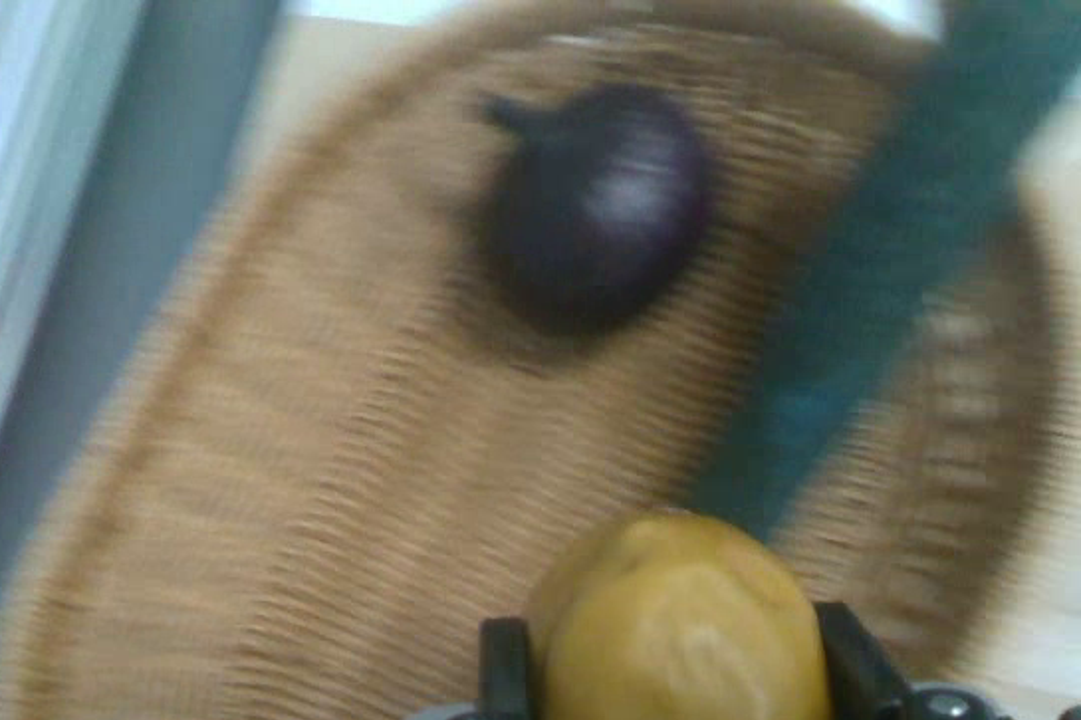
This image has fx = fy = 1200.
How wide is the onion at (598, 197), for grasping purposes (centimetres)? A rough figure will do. The onion at (598, 197) has a width of 7 cm.
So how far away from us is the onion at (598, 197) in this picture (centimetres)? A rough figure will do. Along the camera's viewing axis, the onion at (598, 197) is 36 cm out.
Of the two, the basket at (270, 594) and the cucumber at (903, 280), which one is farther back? Of the basket at (270, 594) and the cucumber at (903, 280), the one sitting further away is the basket.
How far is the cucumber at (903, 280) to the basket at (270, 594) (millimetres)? The cucumber at (903, 280) and the basket at (270, 594) sit about 228 mm from each other.
